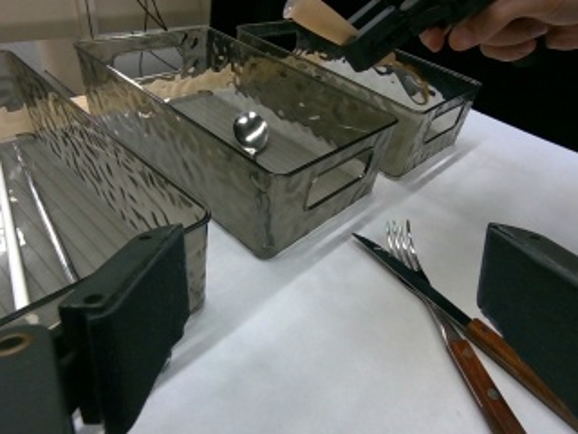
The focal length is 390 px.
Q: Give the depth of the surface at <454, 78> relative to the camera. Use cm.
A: ~45.7 cm
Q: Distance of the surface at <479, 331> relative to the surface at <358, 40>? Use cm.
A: ~20.4 cm
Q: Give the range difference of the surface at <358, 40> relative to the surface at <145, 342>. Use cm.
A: ~16.9 cm
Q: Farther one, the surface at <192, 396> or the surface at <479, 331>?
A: the surface at <479, 331>
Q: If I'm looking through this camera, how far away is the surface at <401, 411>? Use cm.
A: ~21.6 cm
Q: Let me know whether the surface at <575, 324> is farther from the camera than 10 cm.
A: no
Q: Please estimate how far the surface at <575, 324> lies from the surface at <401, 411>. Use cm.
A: ~17.5 cm
